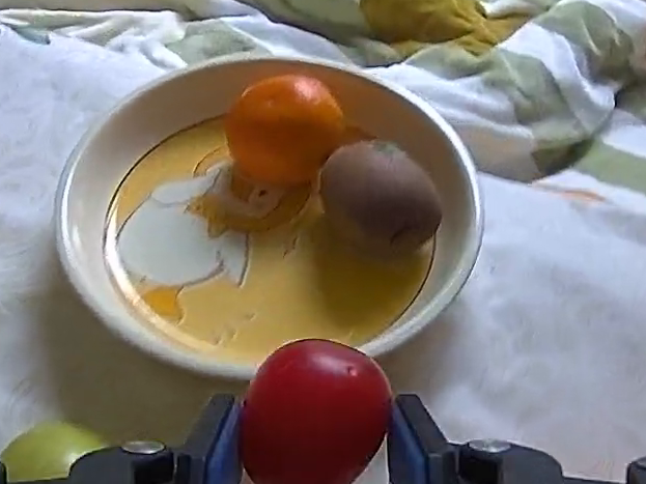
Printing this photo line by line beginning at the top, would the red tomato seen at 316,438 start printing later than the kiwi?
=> yes
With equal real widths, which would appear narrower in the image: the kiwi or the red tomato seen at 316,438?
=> the kiwi
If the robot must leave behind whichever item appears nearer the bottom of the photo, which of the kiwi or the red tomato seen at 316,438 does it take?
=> the kiwi
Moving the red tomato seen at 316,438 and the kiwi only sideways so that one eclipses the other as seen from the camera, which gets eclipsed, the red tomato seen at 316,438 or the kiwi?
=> the kiwi
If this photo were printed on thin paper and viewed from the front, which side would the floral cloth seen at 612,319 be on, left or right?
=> right
